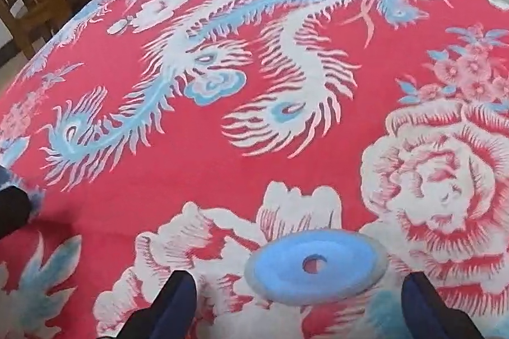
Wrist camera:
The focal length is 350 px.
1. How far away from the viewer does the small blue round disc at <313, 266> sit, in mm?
Approximately 129 millimeters.
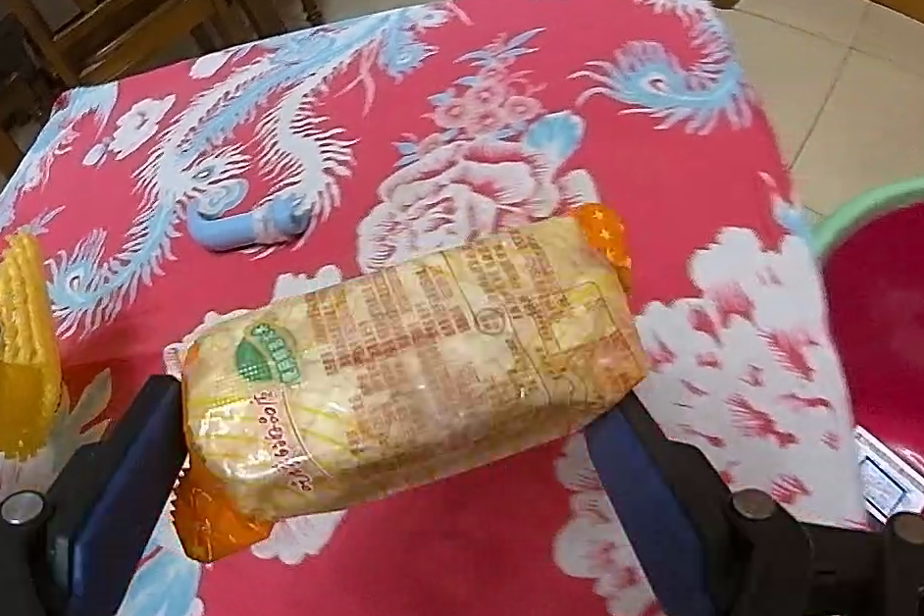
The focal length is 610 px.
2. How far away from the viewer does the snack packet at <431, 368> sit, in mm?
Approximately 103 millimeters.
